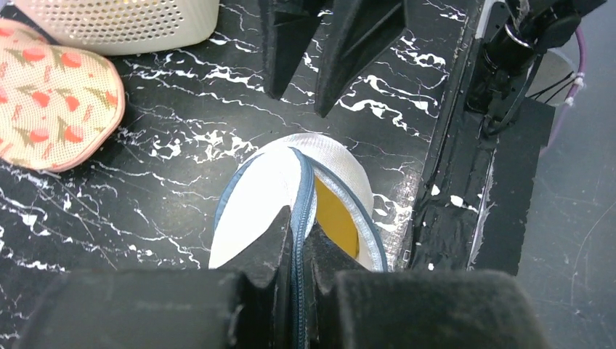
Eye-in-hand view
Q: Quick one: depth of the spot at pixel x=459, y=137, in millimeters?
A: approximately 416 mm
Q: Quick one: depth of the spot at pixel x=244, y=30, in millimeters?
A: approximately 477 mm
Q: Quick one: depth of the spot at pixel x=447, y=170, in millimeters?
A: approximately 403 mm
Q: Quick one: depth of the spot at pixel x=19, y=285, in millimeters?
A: approximately 369 mm
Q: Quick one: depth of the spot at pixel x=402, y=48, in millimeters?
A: approximately 461 mm
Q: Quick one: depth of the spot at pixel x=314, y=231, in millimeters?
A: approximately 111 mm
